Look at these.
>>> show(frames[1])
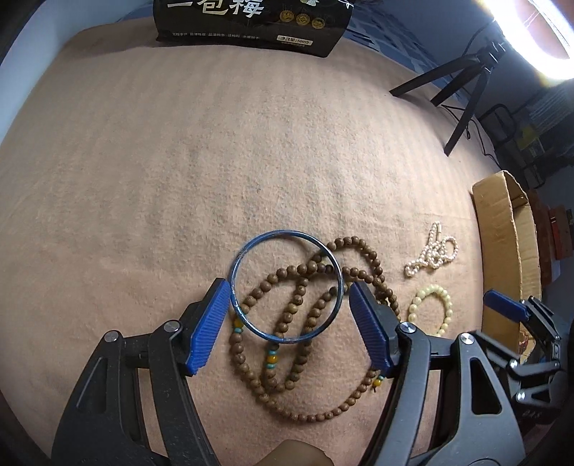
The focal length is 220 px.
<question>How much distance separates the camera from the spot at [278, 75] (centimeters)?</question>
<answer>19.8 cm</answer>
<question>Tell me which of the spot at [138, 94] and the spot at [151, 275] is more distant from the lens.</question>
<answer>the spot at [138, 94]</answer>
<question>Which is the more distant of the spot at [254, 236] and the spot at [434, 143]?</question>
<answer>the spot at [434, 143]</answer>
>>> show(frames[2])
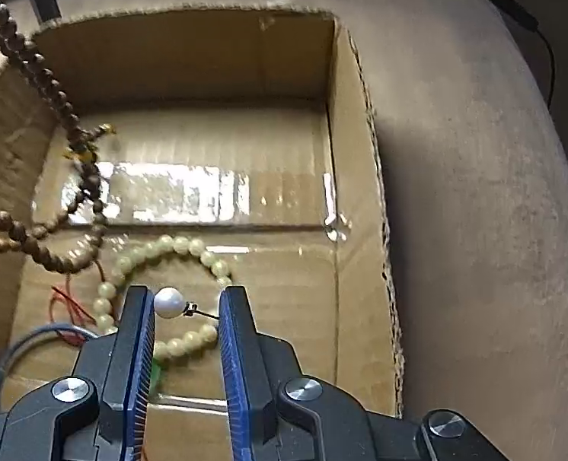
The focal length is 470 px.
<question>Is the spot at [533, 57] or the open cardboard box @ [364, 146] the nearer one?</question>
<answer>the open cardboard box @ [364, 146]</answer>
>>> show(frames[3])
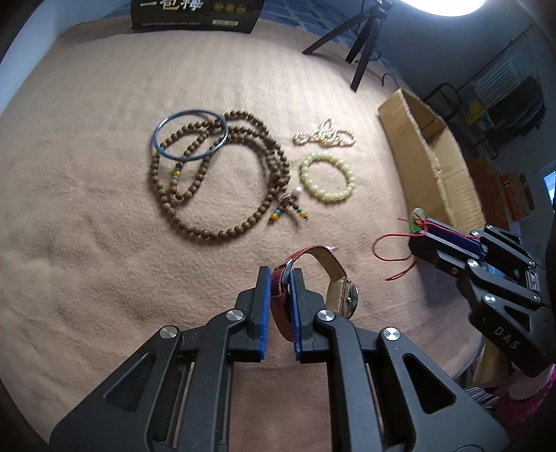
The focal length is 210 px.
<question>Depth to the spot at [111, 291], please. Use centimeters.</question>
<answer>11.4 cm</answer>
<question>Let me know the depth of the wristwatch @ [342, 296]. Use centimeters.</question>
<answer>13.4 cm</answer>
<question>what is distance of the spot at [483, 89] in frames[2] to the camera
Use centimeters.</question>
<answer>26.9 cm</answer>
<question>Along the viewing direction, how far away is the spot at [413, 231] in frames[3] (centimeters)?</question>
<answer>12.5 cm</answer>
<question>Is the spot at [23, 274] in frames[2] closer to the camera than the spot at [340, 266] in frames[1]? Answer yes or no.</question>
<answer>no</answer>
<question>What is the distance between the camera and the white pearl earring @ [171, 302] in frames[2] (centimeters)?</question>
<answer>12.9 cm</answer>
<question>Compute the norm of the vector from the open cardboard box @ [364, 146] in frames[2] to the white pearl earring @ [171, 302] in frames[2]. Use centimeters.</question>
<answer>9.7 cm</answer>
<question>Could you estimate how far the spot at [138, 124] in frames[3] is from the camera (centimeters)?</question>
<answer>16.1 cm</answer>
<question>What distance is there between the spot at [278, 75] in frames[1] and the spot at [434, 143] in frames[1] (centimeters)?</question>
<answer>22.7 cm</answer>
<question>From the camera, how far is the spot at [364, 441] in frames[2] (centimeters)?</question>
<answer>7.1 cm</answer>
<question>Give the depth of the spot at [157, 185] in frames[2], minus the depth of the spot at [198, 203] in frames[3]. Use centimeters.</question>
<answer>6.8 cm</answer>
